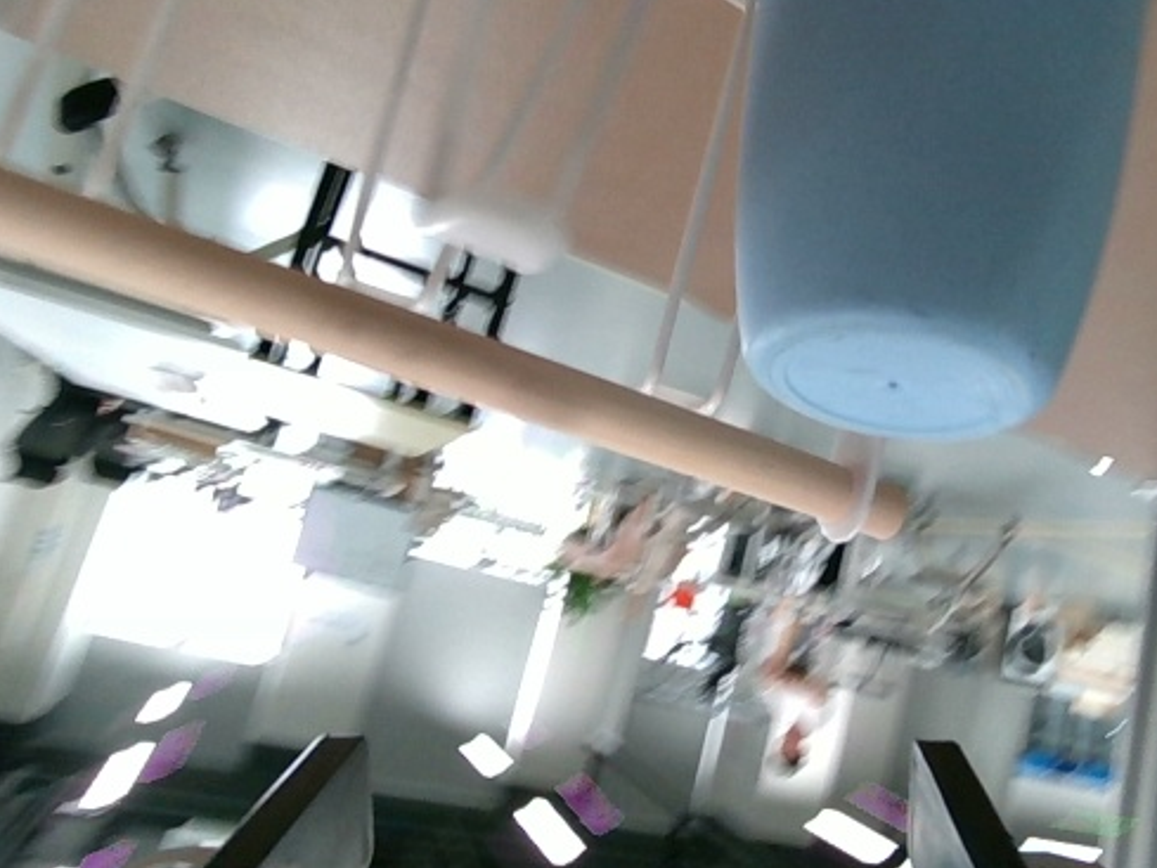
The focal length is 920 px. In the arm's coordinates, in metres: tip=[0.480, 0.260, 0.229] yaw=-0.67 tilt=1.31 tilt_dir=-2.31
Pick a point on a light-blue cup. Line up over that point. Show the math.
Light-blue cup: at (933, 143)
Where the gripper would land: (749, 328)
Offset right in the picture ≈ 0.024 m
Offset up in the picture ≈ 0.024 m
Picture right, in the arm's axes = (cos(yaw), sin(yaw)) = (cos(-0.67), sin(-0.67)) = (0.784, -0.621)
Picture up, in the arm's axes = (-sin(yaw), cos(yaw)) = (0.621, 0.784)
Move = offset right × picture right + offset up × picture up = 0.024 × (0.784, -0.621) + 0.024 × (0.621, 0.784) = (0.034, 0.004) m
Goal = tip + move = (0.480, 0.260) + (0.034, 0.004) = (0.514, 0.264) m
Length of the move = √(0.034² + 0.004²) = 0.034 m
Lined up already (within 0.02 m)? 0.034 ≥ 0.02, so no
